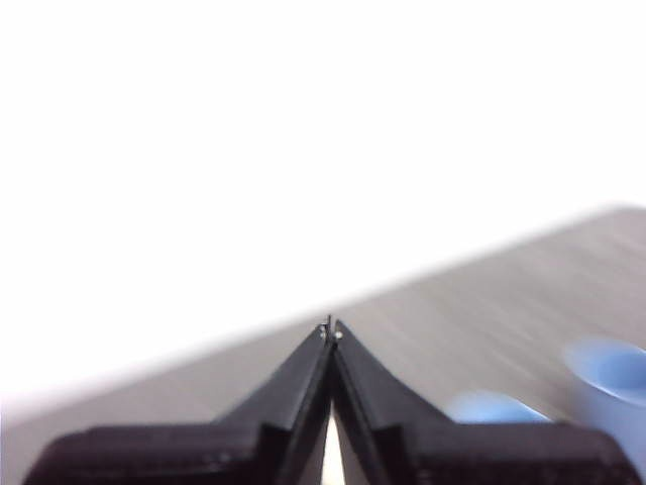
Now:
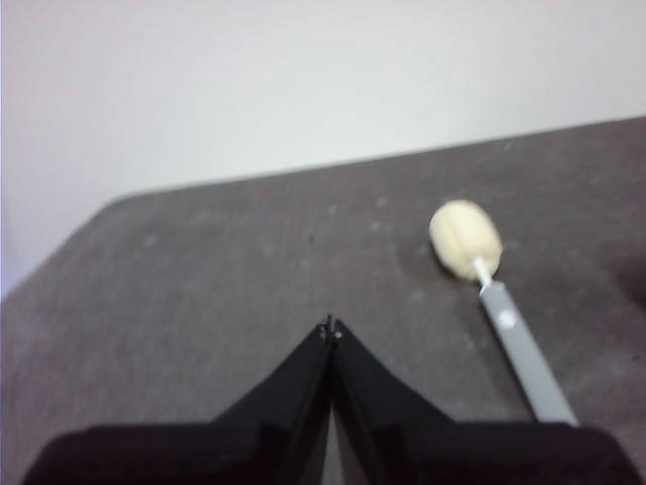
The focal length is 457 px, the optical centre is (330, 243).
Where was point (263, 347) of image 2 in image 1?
out of view
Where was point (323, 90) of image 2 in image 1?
[175, 283]
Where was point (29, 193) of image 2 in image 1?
out of view
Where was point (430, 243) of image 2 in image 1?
hidden
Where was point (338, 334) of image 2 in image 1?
on the gripper
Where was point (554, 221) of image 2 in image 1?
hidden
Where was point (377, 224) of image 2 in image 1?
hidden
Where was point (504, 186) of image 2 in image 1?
hidden
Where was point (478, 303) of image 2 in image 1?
out of view
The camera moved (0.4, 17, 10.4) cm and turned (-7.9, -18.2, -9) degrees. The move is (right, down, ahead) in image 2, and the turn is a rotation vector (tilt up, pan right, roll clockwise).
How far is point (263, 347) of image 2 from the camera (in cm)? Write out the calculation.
Same point in image 1: out of view, so can't triangulate
Depth ~ 36.5 cm
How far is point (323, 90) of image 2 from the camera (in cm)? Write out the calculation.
Same point in image 1: (175, 283)
Lens distortion: small
With the camera's turn undone = (175, 283) rotated by (7.9, 18.2, 9) degrees = (326, 207)
Disparity in y = 207 - 90 = 117 px
Pixels from centre = 207 - 243 = -36 px
Depth = (focal length * move down - pixels from centre * move ahead) / disparity = (457 * 17 - (-36) * 10.4) / 117 = (7769 - (-374.4)) / 117 = 8143.4 / 117 = 69.6 cm
